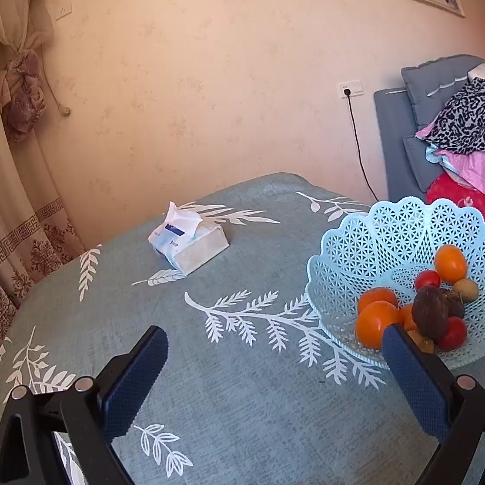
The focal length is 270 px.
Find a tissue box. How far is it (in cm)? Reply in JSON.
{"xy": [208, 241], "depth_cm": 40.5}
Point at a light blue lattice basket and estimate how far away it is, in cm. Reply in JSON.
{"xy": [384, 247], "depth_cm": 30.1}
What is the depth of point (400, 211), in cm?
29.6
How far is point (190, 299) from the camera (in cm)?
34.6
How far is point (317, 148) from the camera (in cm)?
130.3
